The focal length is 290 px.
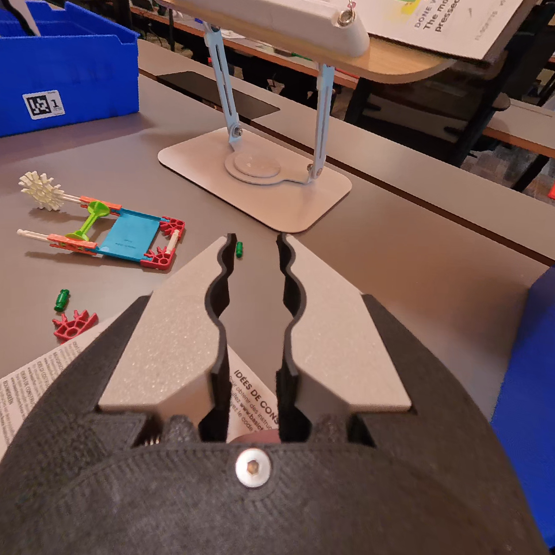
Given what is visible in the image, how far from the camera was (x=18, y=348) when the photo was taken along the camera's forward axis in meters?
0.184

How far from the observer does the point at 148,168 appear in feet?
1.141

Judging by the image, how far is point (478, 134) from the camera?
120.5cm

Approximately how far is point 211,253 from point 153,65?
723 millimetres

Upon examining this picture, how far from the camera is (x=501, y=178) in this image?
2.614 meters

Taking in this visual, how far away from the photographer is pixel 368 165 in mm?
454

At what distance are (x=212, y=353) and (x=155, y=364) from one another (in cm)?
1.4

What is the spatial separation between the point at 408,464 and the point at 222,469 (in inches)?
1.25

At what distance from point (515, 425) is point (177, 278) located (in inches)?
8.21

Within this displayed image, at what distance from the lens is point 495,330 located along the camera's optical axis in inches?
10.84

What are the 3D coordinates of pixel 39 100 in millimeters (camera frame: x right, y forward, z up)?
(-299, 336, 222)

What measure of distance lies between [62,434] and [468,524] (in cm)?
7.1

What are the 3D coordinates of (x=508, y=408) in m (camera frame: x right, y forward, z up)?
(0.147, 0.206, -0.084)

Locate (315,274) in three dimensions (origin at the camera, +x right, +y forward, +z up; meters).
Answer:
(0.013, 0.105, 0.002)

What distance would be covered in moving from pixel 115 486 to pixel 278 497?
0.026 meters

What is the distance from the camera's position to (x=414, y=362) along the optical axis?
0.076m

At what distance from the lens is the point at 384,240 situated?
0.334m

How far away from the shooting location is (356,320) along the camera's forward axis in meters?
0.087
